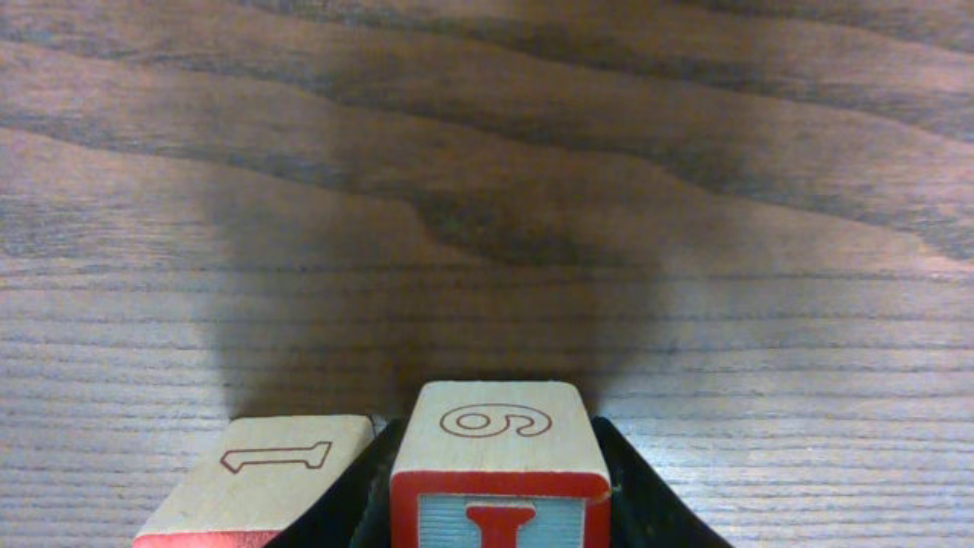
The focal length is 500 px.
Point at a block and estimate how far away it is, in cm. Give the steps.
Pixel: (498, 486)
Edges: (394, 465), (604, 465)
Apparent span = 604 - 394 = 210 px
Real span ~ 3.0 cm
Depth = focal length * real span / apparent span = 500 * 3.0 / 210 = 7.1 cm
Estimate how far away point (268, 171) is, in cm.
8.6
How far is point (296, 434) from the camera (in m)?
0.094
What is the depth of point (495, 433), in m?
0.078
